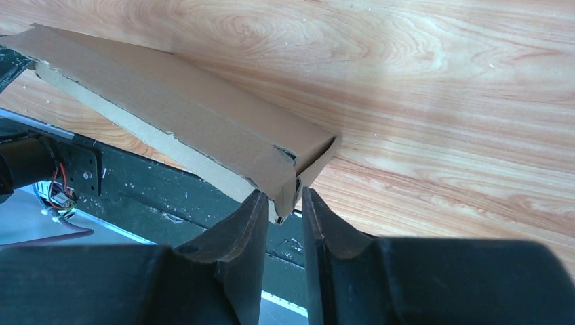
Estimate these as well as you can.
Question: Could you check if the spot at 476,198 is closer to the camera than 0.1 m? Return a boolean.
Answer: false

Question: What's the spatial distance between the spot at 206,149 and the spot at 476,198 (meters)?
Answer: I'd say 0.229 m.

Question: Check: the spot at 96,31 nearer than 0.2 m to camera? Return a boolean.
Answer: false

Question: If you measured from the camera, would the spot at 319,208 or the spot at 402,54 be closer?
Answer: Going with the spot at 319,208.

